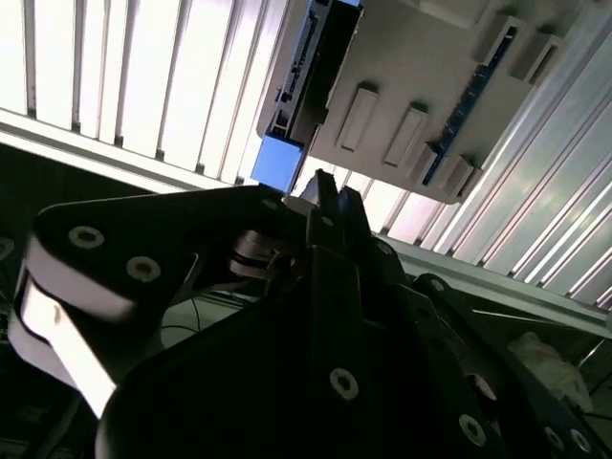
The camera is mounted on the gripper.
[request] Find which of pixel (91, 308) and pixel (296, 135) lies farther from the camera.
[reply] pixel (296, 135)
[request] What's the length of the vector from pixel (148, 19) to pixel (334, 78)?
[reply] 21.3 cm
[request] How far do you reckon pixel (342, 93) is from pixel (296, 135)?
[reply] 14.8 cm
[request] How far does pixel (334, 78) lie from the point of view of this shot?
[reply] 17.5 cm
[request] As seen in the photo, which lies farther from the camera: pixel (329, 264) or pixel (342, 93)?
[reply] pixel (342, 93)
[request] How much is the distance from pixel (479, 98) to pixel (329, 264)?
[reply] 26.2 cm
[request] Report the depth value at pixel (479, 98).
[reply] 29.3 cm
[request] Guess how far pixel (148, 19) is from the lens.
[reply] 30.2 cm
